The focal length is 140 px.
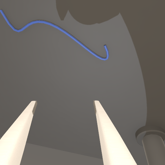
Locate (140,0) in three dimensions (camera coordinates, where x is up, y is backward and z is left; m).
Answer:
(0.153, -0.264, -0.108)

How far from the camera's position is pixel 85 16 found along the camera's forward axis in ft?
0.944

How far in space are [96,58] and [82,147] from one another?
1.248ft

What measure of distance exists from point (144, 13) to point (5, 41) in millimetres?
326

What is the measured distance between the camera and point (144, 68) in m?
0.336

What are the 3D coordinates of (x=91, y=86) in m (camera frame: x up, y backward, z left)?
(-0.010, -0.382, -0.024)

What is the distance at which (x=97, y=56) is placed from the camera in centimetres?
32.7

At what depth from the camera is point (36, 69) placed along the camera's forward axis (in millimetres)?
374

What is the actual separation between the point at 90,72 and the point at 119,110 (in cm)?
15.3

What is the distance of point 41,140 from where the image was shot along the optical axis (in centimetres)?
56.1

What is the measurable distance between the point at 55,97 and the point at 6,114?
228mm

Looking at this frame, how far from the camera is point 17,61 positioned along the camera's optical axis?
1.203ft

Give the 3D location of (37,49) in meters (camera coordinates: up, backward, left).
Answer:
(0.085, -0.341, 0.114)

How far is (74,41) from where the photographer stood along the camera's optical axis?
1.046 ft

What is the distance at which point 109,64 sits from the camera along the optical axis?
34.0 cm

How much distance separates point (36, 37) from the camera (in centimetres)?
32.5
